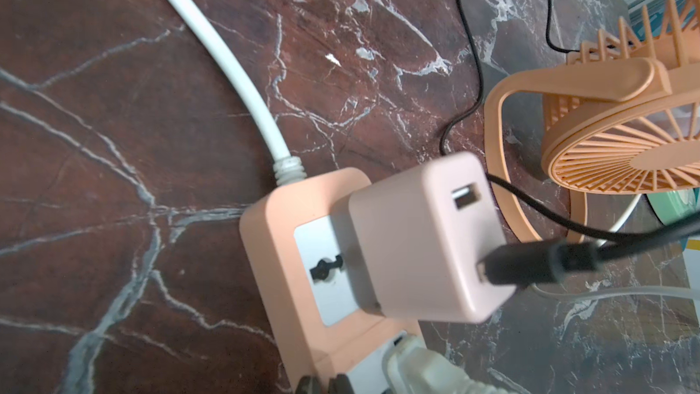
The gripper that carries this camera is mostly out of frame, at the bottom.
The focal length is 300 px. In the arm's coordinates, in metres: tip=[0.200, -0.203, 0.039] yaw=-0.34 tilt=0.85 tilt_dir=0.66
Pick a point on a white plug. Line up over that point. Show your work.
White plug: at (421, 381)
Going straight down, the gripper lands at: (320, 386)
Offset right in the image ≈ 0.031 m
Offset up in the image ≈ 0.000 m
Image right, in the arm's axes = (cos(yaw), sin(yaw)) = (cos(-0.34), sin(-0.34)) = (0.943, -0.333)
Image up, in the arm's axes = (-sin(yaw), cos(yaw)) = (0.333, 0.943)
Move = offset right × image right + offset up × image up = 0.031 × (0.943, -0.333) + 0.000 × (0.333, 0.943) = (0.029, -0.010) m
Goal = tip + move = (0.200, -0.203) + (0.029, -0.010) = (0.229, -0.213) m
Length of the move = √(0.029² + (-0.010)²) = 0.031 m
Already lined up (within 0.02 m)? 0.031 ≥ 0.02, so no
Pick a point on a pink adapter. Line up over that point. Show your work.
Pink adapter: at (427, 239)
Going straight down, the gripper lands at: (320, 386)
Offset right in the image ≈ 0.008 m
Offset up in the image ≈ 0.040 m
Image right, in the arm's axes = (cos(yaw), sin(yaw)) = (cos(-0.34), sin(-0.34)) = (0.943, -0.333)
Image up, in the arm's axes = (-sin(yaw), cos(yaw)) = (0.333, 0.943)
Move = offset right × image right + offset up × image up = 0.008 × (0.943, -0.333) + 0.040 × (0.333, 0.943) = (0.021, 0.035) m
Goal = tip + move = (0.200, -0.203) + (0.021, 0.035) = (0.221, -0.168) m
Length of the move = √(0.021² + 0.035²) = 0.041 m
Already lined up (within 0.02 m)? 0.041 ≥ 0.02, so no
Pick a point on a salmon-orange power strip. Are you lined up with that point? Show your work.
Salmon-orange power strip: at (265, 230)
Going straight down, the gripper lands at: (320, 386)
Offset right in the image ≈ -0.019 m
Offset up in the image ≈ 0.046 m
Image right, in the arm's axes = (cos(yaw), sin(yaw)) = (cos(-0.34), sin(-0.34)) = (0.943, -0.333)
Image up, in the arm's axes = (-sin(yaw), cos(yaw)) = (0.333, 0.943)
Move = offset right × image right + offset up × image up = -0.019 × (0.943, -0.333) + 0.046 × (0.333, 0.943) = (-0.003, 0.050) m
Goal = tip + move = (0.200, -0.203) + (-0.003, 0.050) = (0.197, -0.153) m
Length of the move = √((-0.003)² + 0.050²) = 0.050 m
Lined up (within 0.02 m)? 0.050 ≥ 0.02, so no
